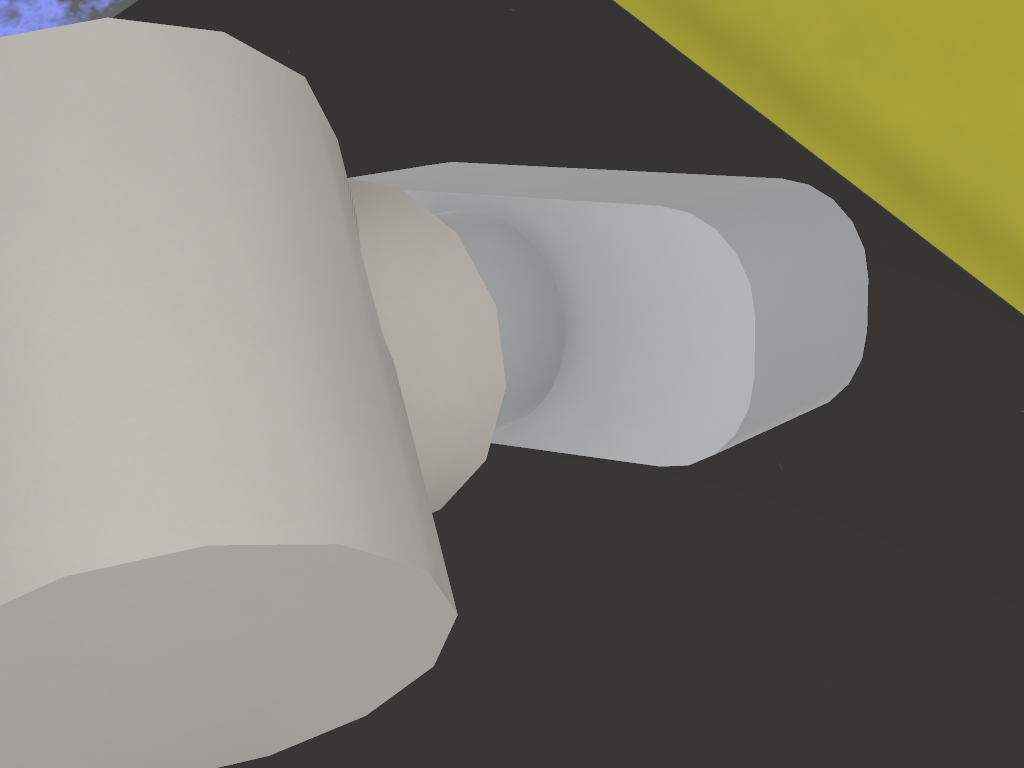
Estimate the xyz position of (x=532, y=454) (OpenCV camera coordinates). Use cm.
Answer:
(1.0, 3.5, 99.3)

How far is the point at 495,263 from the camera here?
0.440 meters

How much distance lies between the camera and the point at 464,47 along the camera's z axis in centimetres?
112.1

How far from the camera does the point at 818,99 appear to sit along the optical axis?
1111 millimetres

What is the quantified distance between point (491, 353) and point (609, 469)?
58.5 centimetres

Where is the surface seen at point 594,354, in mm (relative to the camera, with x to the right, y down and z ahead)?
(19, -7, 456)

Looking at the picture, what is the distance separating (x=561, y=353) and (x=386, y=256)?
76 millimetres

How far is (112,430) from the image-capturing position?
0.319m

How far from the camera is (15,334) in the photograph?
0.328m

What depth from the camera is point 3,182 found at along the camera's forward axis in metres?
0.342

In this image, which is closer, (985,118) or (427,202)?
(427,202)

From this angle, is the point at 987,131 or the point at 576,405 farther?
the point at 987,131

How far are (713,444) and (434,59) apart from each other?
70.7cm

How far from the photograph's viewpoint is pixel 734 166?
1084 millimetres

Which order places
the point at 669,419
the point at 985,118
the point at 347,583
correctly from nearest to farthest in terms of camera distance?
1. the point at 347,583
2. the point at 669,419
3. the point at 985,118

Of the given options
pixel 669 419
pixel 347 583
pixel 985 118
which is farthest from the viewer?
pixel 985 118

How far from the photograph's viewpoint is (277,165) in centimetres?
36.3

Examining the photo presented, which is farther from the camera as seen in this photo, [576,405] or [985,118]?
[985,118]

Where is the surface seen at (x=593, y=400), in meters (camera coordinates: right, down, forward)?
(0.019, 0.004, 0.458)

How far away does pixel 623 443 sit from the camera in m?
0.456

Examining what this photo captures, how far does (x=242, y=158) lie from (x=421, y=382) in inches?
2.36

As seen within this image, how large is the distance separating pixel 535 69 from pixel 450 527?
11.30 inches

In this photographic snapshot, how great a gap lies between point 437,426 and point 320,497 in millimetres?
75
